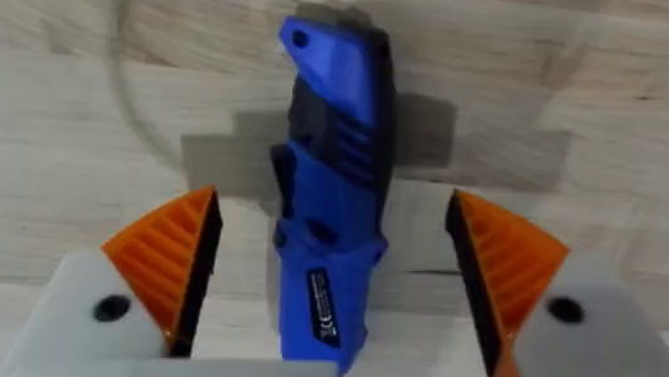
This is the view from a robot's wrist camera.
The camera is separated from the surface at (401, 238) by 26.4 centimeters.
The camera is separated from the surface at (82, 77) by 21.2 centimeters.
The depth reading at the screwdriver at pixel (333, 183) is 20.2 centimeters.
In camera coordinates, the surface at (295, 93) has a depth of 19.6 centimeters.
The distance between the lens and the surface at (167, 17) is 20.2 centimeters.
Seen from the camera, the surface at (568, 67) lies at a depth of 22.1 centimeters.
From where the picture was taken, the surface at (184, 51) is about 20.9 centimeters away.
